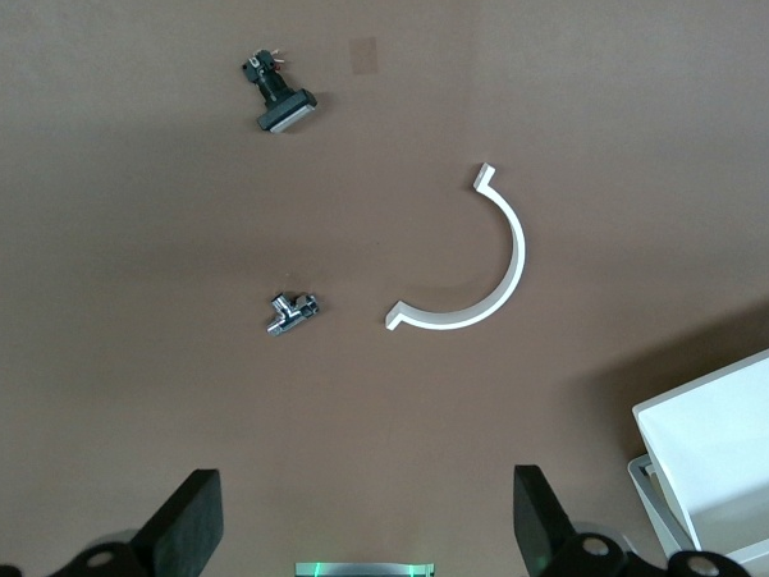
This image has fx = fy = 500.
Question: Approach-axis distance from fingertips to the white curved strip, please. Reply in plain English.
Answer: Estimated 36.3cm.

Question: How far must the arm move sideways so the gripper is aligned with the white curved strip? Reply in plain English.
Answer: Looks like 3.7cm right.

